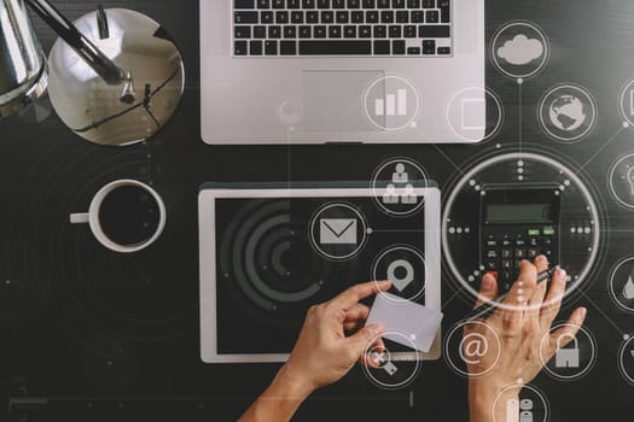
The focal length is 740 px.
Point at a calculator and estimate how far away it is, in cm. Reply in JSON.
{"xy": [517, 228], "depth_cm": 89.9}
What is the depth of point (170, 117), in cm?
91.9
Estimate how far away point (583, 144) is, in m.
0.933
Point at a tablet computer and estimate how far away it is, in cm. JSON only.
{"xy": [307, 258], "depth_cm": 92.1}
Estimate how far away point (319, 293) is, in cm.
92.1
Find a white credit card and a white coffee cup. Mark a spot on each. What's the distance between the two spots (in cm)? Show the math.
White credit card: pixel (405, 321), depth ≈ 91.3 cm
White coffee cup: pixel (97, 223), depth ≈ 88.7 cm
Gap in the image plane ≈ 39.2 cm
Depth gap = 91.3 - 88.7 = 2.6 cm
Distance = sqrt(gap in the image plane^2 + depth gap^2) = sqrt(39.2^2 + 2.6^2) = 39.3 cm
